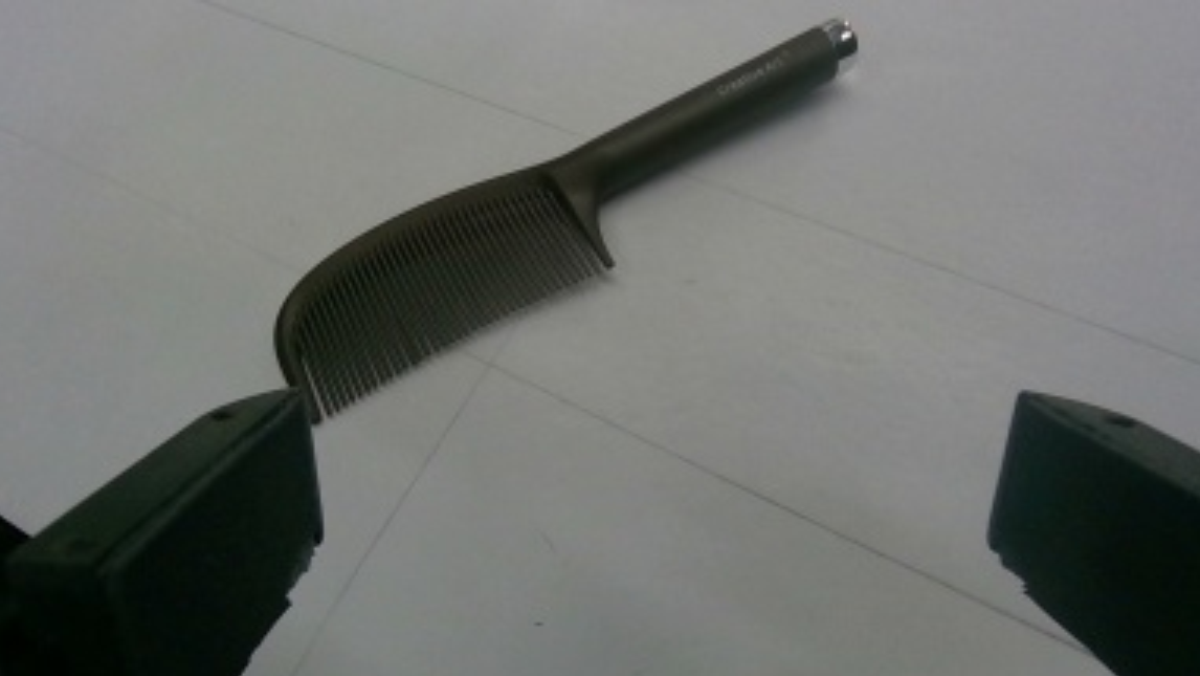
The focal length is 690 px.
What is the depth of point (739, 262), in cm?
22.0
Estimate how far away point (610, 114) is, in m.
0.249
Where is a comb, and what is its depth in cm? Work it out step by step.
Position in the image: (460, 275)
Endpoints: (547, 162), (605, 273)
Size in pixels = sqrt((605 - 547)**2 + (273 - 162)**2) = 125 px
Physical size ~ 4.2 cm
Depth = focal length * physical size / size in pixels = 690 * 4.2 / 125 = 23.2 cm
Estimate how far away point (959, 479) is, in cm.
18.7
